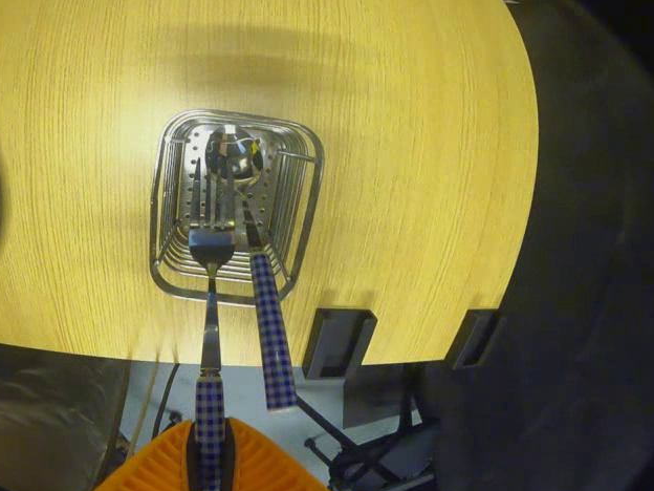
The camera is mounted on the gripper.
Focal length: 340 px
### Is it the case that the tabletop near (267, 35) is closer to the camera than the spot at (426, 87)?
[A] No [B] Yes
[B]

### what depth is the spot at (95, 340) at
[A] 257 millimeters [B] 165 millimeters [C] 106 millimeters
[A]

### If you measured straight from the tabletop near (267, 35) to the spot at (398, 76) with a ruler, what would you get?
[A] 65 millimeters [B] 109 millimeters
[B]

### Estimate the extra distance from the camera to the spot at (324, 64) compared with the spot at (201, 455).
[A] 99 millimeters [B] 198 millimeters [C] 140 millimeters
[C]

### Could you check if the spot at (336, 85) is closer to the camera than 330 millimeters?
[A] Yes [B] No
[A]

### What's the distance to the spot at (393, 124) from the camera position?
[A] 267 millimeters [B] 501 millimeters [C] 940 millimeters [D] 142 millimeters
[A]

### Let me know whether the spot at (398, 76) is farther from the camera than 150 millimeters.
[A] Yes [B] No
[A]

